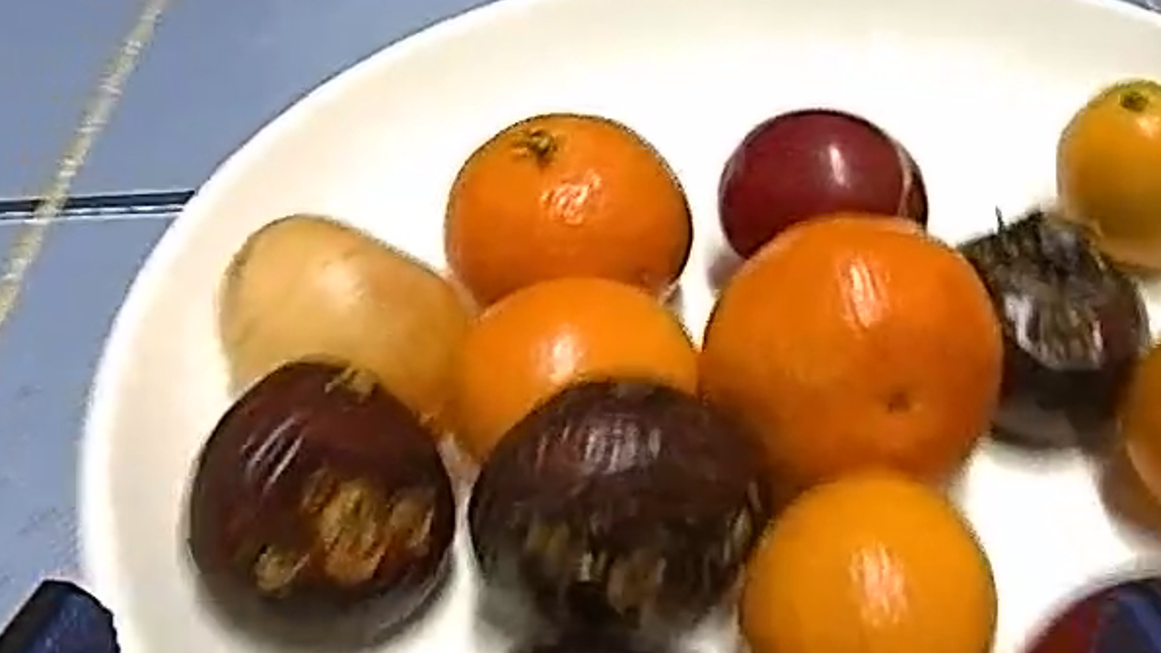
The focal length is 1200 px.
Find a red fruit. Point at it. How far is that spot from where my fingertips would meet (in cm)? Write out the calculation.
Where the fingertips would meet: at (600, 575), depth ~ 13.1 cm
Red fruit: at (809, 164), depth ~ 21.0 cm
Forward = object depth - fingertip depth = 21.0 - 13.1 = 7.9 cm
Right of the fingertips ~ 3.7 cm
Down from the fingertips ~ -5.2 cm
Total distance = sqrt(forward**2 + right**2 + down**2) = sqrt(7.9**2 + 3.7**2 + (-5.2)**2) = 10.2 cm
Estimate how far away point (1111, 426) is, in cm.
20.1
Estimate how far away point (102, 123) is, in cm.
30.9
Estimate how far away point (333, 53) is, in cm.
33.0
